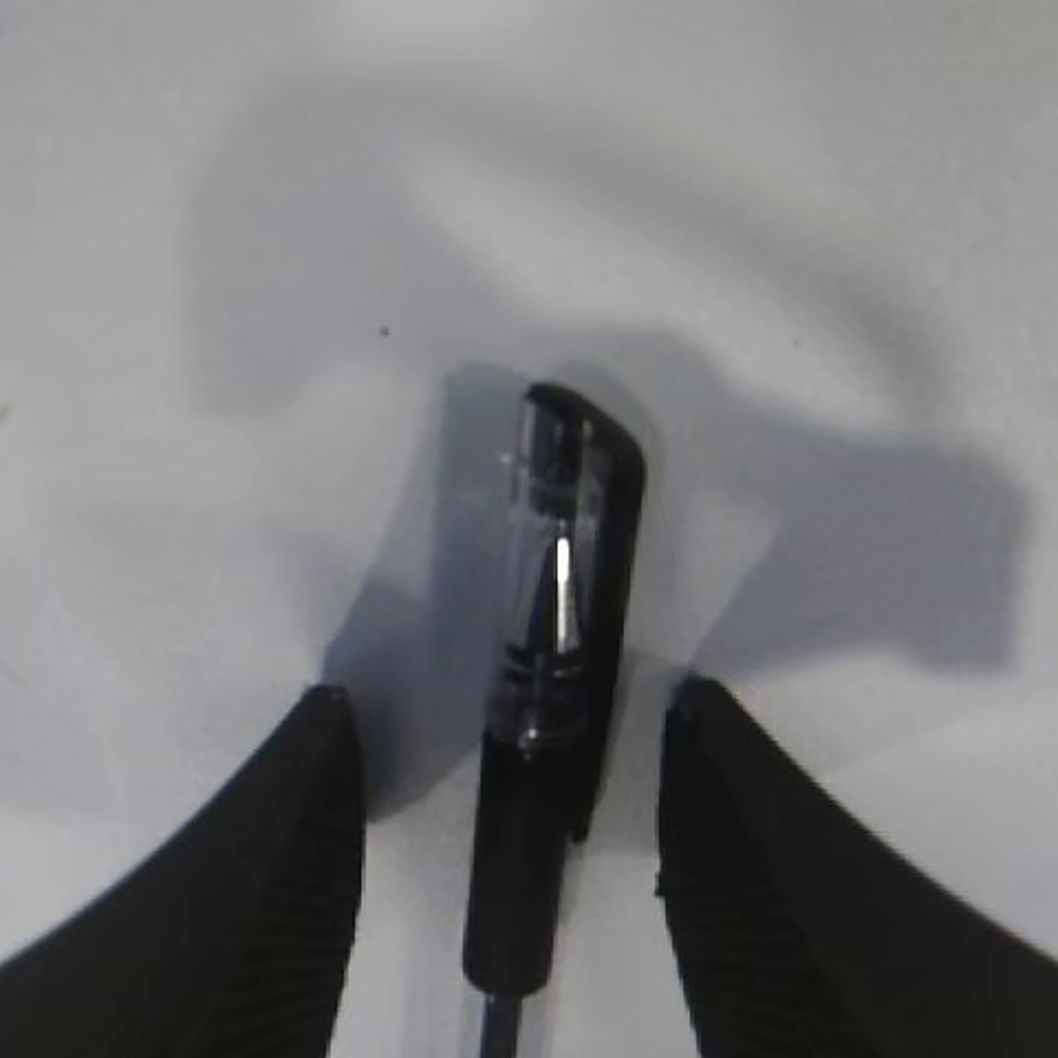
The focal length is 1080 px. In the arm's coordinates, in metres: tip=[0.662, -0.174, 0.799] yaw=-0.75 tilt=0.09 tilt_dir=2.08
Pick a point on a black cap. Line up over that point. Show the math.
Black cap: pixel (556, 598)
Where the gripper would land: (505, 715)
Offset right in the image ≈ 0.005 m
Offset up in the image ≈ 0.018 m
Image right, in the arm's axes = (cos(yaw), sin(yaw)) = (cos(-0.75), sin(-0.75)) = (0.732, -0.682)
Image up, in the arm's axes = (-sin(yaw), cos(yaw)) = (0.682, 0.732)
Move = offset right × image right + offset up × image up = 0.005 × (0.732, -0.682) + 0.018 × (0.682, 0.732) = (0.016, 0.010) m
New position = tip + move = (0.662, -0.174) + (0.016, 0.010) = (0.678, -0.164) m
Distance to move = √(0.016² + 0.010²) = 0.019 m
Lined up before moving (within 0.02 m)? 0.019 < 0.02, so yes
